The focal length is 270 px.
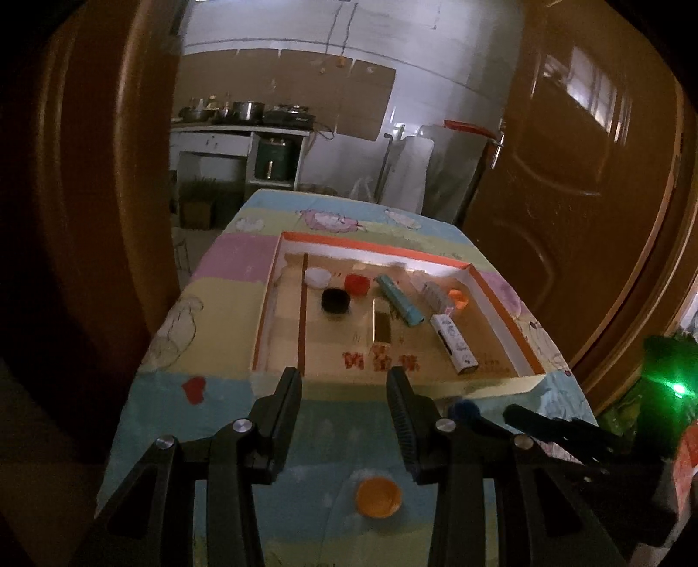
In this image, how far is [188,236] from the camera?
155.6cm

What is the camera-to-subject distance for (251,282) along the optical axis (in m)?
0.294

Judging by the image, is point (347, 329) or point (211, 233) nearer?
point (347, 329)

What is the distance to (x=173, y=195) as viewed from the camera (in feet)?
4.876

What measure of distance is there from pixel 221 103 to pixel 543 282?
2305 mm

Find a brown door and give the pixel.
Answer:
(589, 196)

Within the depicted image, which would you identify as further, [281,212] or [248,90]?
[248,90]

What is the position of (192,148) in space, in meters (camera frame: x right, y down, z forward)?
(-0.970, -0.989, 1.275)

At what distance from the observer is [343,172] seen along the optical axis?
193.3 centimetres

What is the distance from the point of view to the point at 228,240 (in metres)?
0.359

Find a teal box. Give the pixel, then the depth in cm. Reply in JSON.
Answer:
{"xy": [399, 299], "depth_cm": 30.3}

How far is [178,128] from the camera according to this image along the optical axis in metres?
1.154

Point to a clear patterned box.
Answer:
[436, 295]

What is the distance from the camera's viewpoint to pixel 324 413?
0.194 meters

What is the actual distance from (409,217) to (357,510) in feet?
2.024

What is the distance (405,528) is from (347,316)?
0.681 feet

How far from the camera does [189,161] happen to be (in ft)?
4.708

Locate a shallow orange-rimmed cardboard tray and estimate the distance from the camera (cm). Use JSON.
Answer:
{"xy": [480, 338], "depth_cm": 30.5}

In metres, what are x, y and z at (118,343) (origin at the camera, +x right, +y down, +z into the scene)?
(-0.184, 0.031, 0.157)

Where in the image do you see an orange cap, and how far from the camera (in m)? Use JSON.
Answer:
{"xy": [378, 496], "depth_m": 0.141}

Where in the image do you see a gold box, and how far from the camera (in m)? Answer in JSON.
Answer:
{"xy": [382, 325], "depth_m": 0.256}

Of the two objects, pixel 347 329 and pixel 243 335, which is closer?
pixel 243 335

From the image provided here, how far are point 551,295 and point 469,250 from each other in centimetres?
32.2
